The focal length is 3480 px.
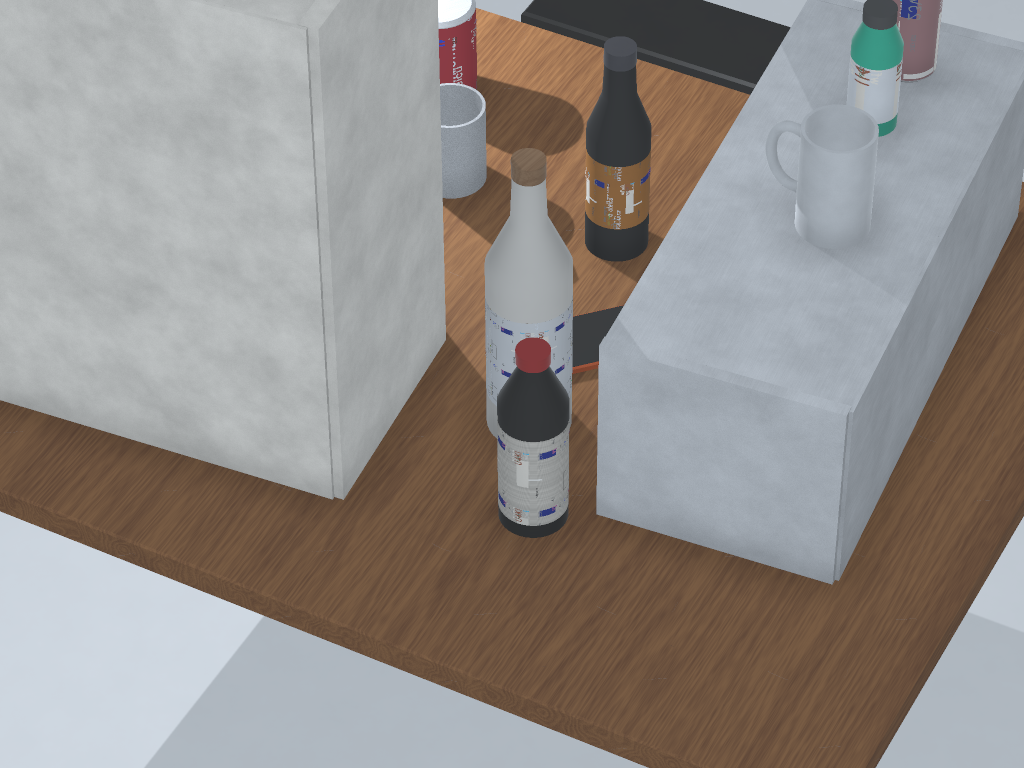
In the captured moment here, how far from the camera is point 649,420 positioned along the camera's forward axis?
9.588 feet

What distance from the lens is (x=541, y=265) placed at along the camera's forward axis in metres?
2.951

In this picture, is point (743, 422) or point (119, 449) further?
point (119, 449)

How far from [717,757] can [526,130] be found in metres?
0.818

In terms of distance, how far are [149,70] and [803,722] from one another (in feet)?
2.460

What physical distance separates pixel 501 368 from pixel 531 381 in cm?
13.2

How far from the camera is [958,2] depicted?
5.057 metres

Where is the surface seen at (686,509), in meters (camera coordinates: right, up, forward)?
(0.149, -0.107, 2.975)

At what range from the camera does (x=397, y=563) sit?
2984 mm

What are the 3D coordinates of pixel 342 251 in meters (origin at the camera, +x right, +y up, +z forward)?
(-0.140, 0.109, 2.869)

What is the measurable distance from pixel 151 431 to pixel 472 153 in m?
0.446

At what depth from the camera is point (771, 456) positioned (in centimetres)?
289.2

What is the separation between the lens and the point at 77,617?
418.1 cm

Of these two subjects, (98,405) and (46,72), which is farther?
(98,405)

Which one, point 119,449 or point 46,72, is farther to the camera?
point 119,449

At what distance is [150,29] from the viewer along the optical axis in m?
2.754

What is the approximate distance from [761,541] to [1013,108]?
483 mm

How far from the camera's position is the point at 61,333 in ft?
9.972

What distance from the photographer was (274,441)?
9.909ft

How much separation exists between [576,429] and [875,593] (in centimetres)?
32.2

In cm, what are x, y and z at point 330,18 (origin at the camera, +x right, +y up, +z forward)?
(-14.1, 28.4, 270.4)
